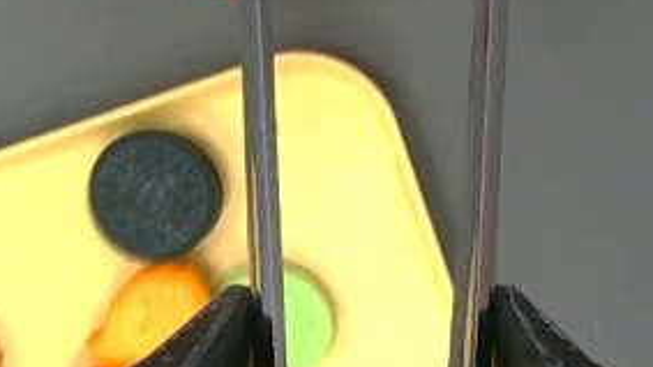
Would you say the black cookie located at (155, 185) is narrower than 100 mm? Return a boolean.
True

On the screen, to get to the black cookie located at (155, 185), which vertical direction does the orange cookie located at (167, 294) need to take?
Up.

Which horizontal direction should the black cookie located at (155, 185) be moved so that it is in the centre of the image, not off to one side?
Right.

